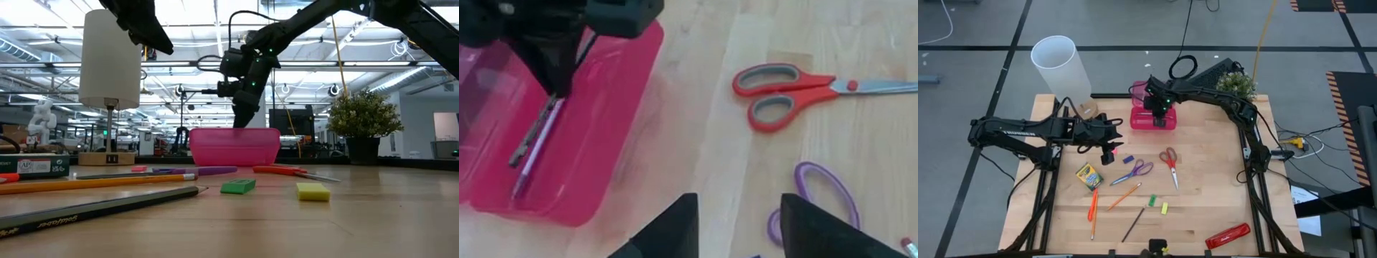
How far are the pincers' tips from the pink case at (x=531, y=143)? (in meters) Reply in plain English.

Measured at the fingertips, my distance to the pink case at (x=531, y=143) is 0.321 m.

